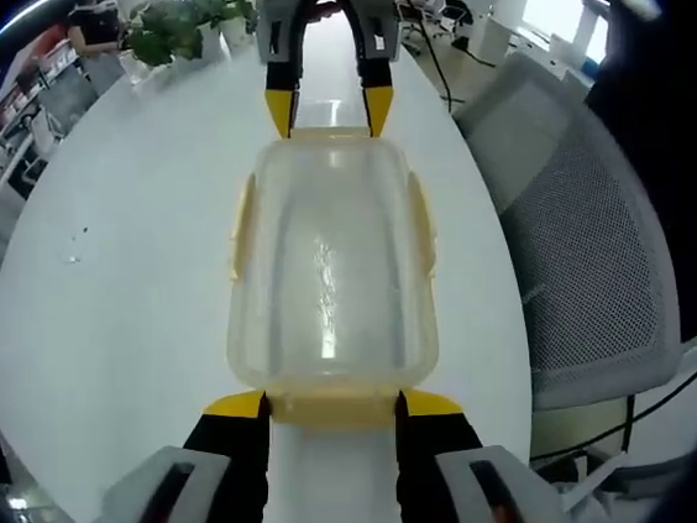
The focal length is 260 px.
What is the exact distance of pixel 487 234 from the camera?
25.9cm

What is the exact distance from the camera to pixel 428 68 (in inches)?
83.59

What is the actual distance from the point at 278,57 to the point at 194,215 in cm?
19.9

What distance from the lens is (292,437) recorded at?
0.174m

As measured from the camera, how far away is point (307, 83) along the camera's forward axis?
39.2 centimetres

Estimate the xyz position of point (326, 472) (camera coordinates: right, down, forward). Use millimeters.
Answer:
(-17, 171, 161)

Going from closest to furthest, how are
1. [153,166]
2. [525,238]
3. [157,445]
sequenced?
[157,445], [525,238], [153,166]

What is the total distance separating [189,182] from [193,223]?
0.073 m

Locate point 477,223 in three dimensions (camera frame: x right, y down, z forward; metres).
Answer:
(0.144, -0.043, 0.265)

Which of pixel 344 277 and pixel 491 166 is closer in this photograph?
pixel 344 277

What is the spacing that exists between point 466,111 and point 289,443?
490 mm

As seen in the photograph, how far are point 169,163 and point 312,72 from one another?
318 millimetres

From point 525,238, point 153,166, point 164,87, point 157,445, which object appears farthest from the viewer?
point 164,87

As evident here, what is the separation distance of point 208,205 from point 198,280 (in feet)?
0.302

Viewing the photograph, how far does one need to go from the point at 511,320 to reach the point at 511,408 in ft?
0.286

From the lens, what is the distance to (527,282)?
0.251 meters

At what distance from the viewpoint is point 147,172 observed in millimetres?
300

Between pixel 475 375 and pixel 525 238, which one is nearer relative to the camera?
pixel 475 375

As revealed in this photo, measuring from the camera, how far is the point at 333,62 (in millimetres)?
442

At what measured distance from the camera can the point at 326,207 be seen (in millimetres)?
193

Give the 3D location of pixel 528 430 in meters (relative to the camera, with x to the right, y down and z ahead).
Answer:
(0.177, 0.163, 0.169)

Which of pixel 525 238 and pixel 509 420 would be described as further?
pixel 525 238

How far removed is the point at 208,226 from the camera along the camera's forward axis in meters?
0.255
